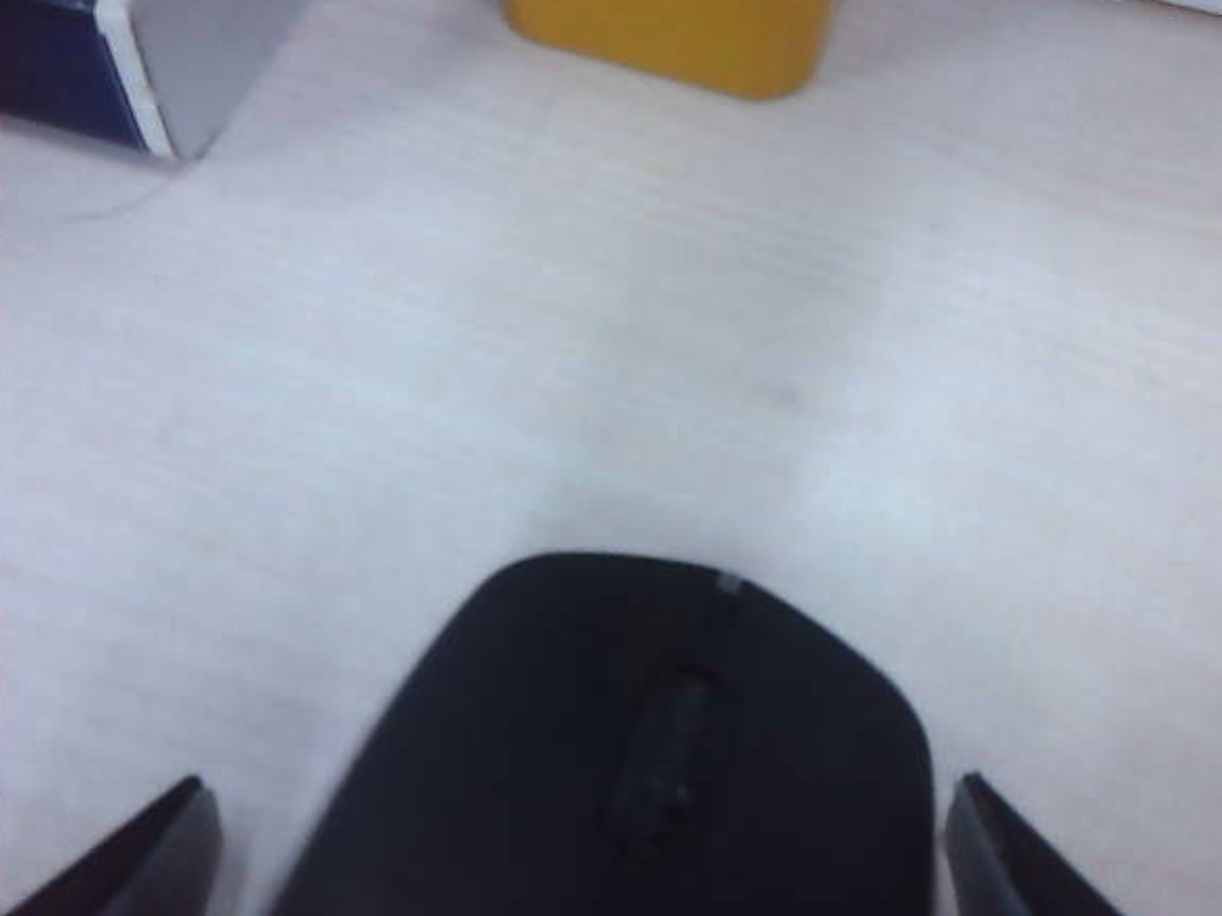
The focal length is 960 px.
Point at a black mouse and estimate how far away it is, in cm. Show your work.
Pixel: (625, 735)
Edge pixels: (372, 735), (923, 735)
Apparent span = 923 - 372 = 551 px
Physical span ≈ 6.0 cm
Distance from the camera = focal length * physical span / apparent span = 960 * 6.0 / 551 = 10.5 cm
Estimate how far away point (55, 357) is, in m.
0.143
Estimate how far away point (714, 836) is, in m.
0.095
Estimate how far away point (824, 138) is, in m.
0.164
